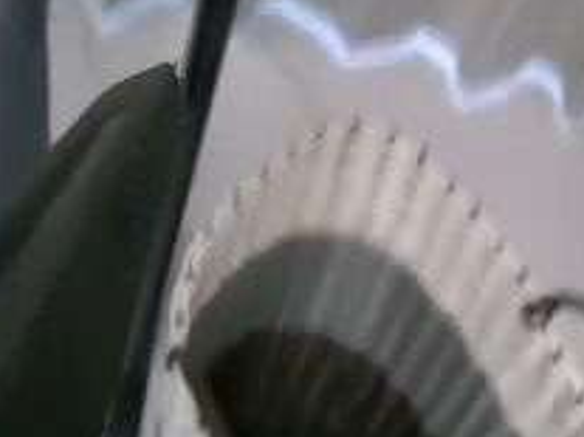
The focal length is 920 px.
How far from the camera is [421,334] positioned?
94.3 cm

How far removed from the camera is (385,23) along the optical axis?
143.0 cm

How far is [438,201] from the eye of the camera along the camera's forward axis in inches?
32.58

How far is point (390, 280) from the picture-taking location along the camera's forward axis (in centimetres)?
94.0

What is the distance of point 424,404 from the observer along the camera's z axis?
0.982 m

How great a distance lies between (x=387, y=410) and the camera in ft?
3.379

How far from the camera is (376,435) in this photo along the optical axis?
1.047 m

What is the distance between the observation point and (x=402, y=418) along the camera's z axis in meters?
1.018

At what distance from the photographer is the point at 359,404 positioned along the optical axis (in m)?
1.053
